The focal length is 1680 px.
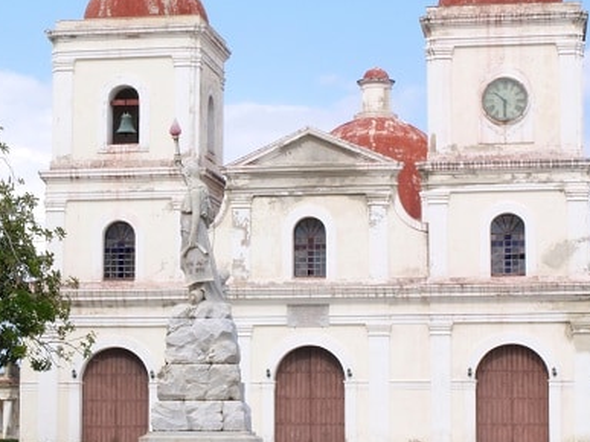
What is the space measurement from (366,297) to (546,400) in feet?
15.2

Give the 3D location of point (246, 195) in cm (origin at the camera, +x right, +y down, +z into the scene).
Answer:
(-114, -59, 3917)

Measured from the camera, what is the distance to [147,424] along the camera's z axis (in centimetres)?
3880

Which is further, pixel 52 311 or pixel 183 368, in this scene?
pixel 52 311

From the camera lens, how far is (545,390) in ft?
124

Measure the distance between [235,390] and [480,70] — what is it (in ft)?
67.5

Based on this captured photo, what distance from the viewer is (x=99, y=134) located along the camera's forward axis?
1583 inches

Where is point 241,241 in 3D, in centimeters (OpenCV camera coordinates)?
(-124, 48, 3907)

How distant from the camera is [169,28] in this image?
39.9 meters

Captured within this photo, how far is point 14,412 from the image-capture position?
6611cm

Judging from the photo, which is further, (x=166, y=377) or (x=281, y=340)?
(x=281, y=340)

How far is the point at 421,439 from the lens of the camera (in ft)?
124

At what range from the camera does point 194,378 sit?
767 inches

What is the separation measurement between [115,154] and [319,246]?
5.43 metres

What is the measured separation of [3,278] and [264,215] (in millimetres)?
6250

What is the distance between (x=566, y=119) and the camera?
38.4m

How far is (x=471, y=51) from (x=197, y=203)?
1969cm

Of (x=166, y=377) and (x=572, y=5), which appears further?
(x=572, y=5)

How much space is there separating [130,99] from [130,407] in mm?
7401

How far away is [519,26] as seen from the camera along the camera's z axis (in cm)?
3868

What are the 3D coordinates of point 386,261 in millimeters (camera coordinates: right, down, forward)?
(2097, 927, 38572)
